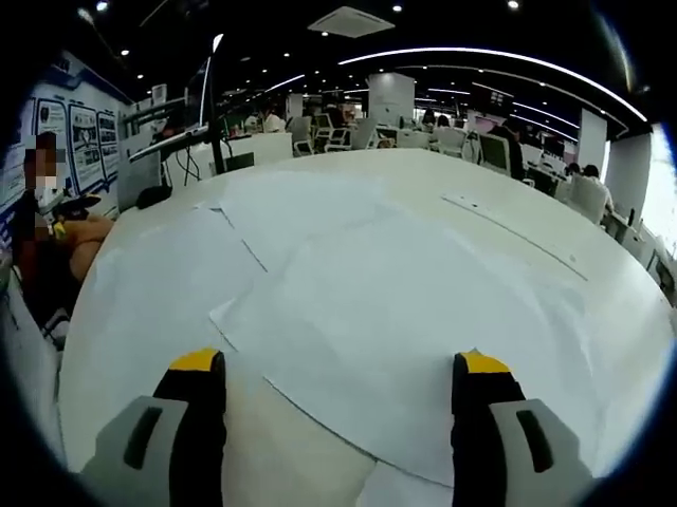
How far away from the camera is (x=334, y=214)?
27.1 cm

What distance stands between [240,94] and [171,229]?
6.098 m

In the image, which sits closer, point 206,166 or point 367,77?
point 206,166

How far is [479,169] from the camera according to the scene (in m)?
0.644

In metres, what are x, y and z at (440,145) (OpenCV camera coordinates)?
(1.598, -1.748, 2.918)

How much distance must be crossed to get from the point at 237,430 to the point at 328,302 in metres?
0.104

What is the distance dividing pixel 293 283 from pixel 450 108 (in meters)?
6.267

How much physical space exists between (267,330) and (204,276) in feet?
0.301

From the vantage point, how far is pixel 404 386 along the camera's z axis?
0.101m

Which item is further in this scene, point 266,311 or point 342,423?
point 266,311

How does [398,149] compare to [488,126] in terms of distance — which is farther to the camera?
[488,126]

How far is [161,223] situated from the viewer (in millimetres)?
278

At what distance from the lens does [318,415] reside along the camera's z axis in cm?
9.0

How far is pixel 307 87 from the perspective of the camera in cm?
436.2

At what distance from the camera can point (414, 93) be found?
424.5 cm

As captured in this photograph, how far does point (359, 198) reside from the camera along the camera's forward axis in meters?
0.321

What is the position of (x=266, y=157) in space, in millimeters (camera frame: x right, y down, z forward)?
(-696, -949, 1913)
